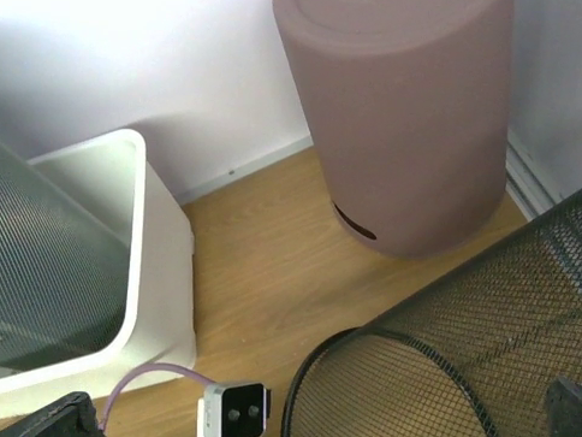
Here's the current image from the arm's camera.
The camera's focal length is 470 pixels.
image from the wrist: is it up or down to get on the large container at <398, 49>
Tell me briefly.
Move the hand up.

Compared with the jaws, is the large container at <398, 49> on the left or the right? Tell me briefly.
Hmm, right.

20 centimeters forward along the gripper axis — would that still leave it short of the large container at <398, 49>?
yes

